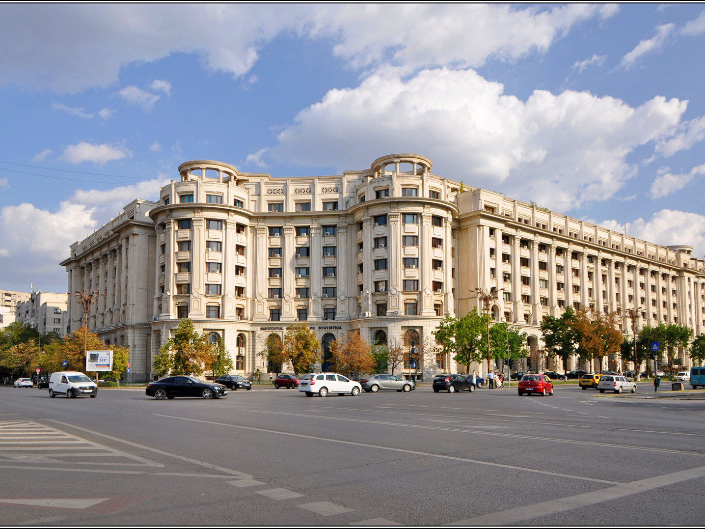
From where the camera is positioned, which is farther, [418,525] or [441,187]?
[441,187]

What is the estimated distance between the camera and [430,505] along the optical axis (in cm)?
774

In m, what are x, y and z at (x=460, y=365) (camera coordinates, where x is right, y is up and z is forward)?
(13.49, -12.60, 75.62)

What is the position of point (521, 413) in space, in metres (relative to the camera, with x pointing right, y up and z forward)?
(6.52, -5.77, 23.45)

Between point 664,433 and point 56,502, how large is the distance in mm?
14438

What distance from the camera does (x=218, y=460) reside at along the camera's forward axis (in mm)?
11184

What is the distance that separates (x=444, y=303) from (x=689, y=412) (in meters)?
50.9

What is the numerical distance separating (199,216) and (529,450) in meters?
68.7

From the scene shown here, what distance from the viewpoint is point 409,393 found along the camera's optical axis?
45.6 m

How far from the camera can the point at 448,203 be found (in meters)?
76.5

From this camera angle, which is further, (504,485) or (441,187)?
(441,187)

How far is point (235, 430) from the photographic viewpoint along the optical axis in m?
16.8

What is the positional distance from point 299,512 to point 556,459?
5879 mm

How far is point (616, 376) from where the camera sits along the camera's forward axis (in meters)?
47.2

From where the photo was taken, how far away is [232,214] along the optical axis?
257 feet

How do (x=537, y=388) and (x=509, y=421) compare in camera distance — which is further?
(x=537, y=388)

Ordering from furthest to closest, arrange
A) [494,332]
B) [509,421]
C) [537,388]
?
[494,332], [537,388], [509,421]

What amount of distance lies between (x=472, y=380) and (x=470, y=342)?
15.5 metres

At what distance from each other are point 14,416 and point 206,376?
50793 mm

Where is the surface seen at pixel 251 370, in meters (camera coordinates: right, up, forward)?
(-13.30, -13.85, 79.75)

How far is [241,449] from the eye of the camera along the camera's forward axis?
12785 millimetres

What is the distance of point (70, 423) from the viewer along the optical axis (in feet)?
63.2

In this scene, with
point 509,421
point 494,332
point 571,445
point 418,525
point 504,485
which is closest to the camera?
point 418,525
